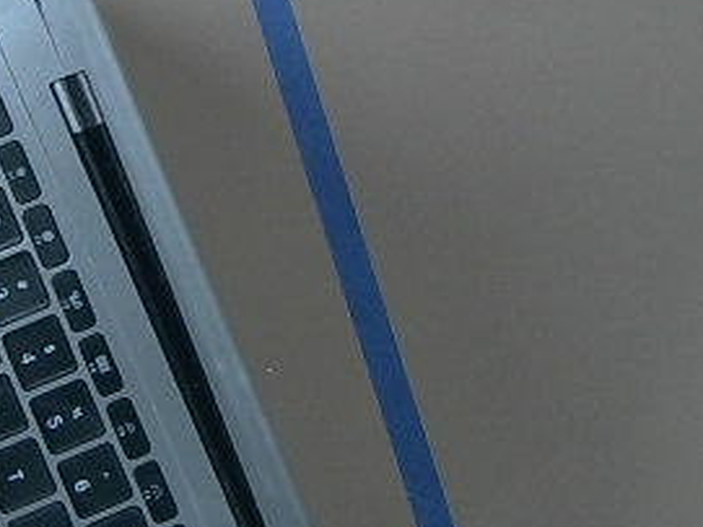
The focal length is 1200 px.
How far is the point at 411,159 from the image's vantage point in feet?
1.153

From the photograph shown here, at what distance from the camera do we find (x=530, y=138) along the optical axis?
1.156 feet

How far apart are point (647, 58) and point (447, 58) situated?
0.191 feet

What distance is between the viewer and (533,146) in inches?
13.88

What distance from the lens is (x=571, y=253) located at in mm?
355

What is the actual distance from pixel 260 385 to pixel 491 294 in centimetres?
7.3

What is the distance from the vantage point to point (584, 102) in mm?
352

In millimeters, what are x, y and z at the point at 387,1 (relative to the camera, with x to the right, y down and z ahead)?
(11, -76, 348)

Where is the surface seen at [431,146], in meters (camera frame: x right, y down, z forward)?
(0.023, -0.034, 0.351)

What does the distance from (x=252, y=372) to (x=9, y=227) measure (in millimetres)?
82

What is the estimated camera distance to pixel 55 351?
34.5cm

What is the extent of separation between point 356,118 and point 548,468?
0.384 feet

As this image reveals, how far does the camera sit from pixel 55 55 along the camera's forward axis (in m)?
0.343

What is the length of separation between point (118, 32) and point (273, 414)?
12.0 cm

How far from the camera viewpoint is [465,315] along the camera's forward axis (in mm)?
355

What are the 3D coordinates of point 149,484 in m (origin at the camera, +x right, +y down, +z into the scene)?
(-0.059, 0.064, 0.350)

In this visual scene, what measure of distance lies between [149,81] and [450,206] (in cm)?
9.5

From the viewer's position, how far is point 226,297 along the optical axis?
0.351 m
